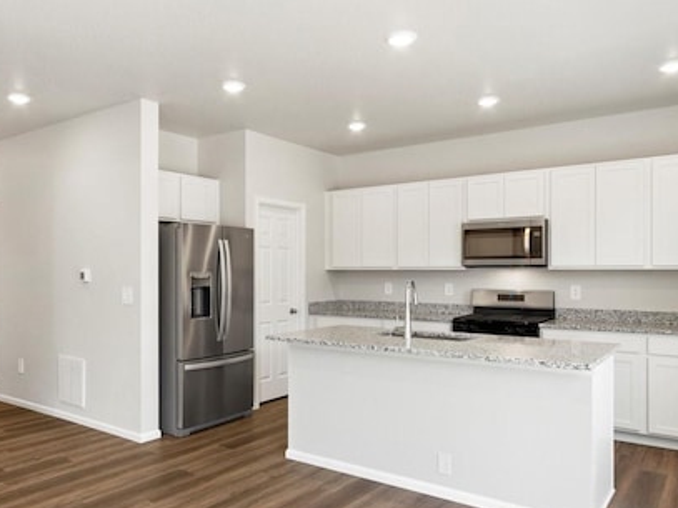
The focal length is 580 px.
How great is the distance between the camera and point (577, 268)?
203 inches

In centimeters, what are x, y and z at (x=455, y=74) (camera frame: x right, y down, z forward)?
(78, -122, 405)

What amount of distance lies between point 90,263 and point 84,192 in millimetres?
624

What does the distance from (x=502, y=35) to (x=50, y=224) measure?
4.05 meters

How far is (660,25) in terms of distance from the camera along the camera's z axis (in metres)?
3.32

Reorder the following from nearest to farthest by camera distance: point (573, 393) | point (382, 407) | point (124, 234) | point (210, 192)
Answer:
point (573, 393)
point (382, 407)
point (124, 234)
point (210, 192)

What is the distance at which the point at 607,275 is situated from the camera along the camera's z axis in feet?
17.2

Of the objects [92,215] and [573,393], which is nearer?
[573,393]

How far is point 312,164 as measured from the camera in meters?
6.41

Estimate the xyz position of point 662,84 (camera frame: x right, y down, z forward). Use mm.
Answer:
(2298, -1212, 4379)

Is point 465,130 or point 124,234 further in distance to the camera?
point 465,130

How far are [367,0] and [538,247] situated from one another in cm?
297

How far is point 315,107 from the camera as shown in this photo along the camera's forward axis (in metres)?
4.79

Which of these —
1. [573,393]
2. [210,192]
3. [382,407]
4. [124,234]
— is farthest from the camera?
[210,192]

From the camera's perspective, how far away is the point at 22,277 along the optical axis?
212 inches

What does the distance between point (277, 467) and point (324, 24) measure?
9.16 feet

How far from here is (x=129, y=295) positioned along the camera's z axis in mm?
4466

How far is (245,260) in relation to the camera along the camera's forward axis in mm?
5178

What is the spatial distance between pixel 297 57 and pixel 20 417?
3.97 m

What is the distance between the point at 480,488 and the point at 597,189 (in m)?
2.83

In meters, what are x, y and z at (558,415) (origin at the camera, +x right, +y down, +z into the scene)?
(1.13, 0.84, 3.11)

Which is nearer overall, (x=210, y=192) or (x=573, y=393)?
(x=573, y=393)

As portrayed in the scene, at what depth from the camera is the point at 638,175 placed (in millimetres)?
4823
